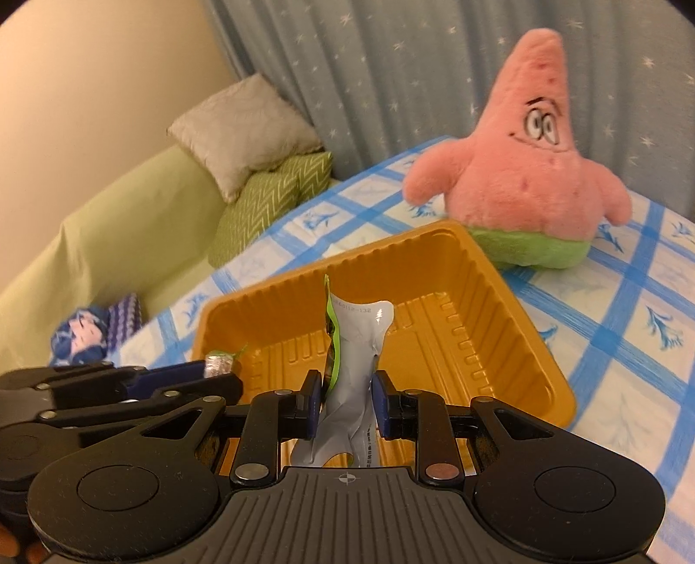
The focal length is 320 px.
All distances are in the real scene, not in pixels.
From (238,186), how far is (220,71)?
714 mm

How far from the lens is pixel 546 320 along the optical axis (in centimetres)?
26.3

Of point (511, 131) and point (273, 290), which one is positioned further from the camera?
point (273, 290)

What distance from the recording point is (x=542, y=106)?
21.7 cm

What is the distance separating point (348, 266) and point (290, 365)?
114mm

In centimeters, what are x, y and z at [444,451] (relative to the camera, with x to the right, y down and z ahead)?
(2.2, 3.4, 6.5)

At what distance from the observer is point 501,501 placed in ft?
0.150

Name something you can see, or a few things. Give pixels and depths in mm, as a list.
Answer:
- grey-and-green snack pouch [354,342]: 133 mm

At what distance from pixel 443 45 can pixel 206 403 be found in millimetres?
724

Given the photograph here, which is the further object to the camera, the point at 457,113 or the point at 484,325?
the point at 457,113

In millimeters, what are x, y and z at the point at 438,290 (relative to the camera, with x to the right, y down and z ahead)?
(93, -10, 323)

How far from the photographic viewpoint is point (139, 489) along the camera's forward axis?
1.74 inches

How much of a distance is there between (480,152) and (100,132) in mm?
1449

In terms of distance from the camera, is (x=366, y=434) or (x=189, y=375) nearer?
(x=366, y=434)

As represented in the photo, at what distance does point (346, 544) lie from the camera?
0.130 ft

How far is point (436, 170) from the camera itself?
0.280 meters

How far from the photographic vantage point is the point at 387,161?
592 mm

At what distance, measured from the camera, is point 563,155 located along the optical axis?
0.717ft
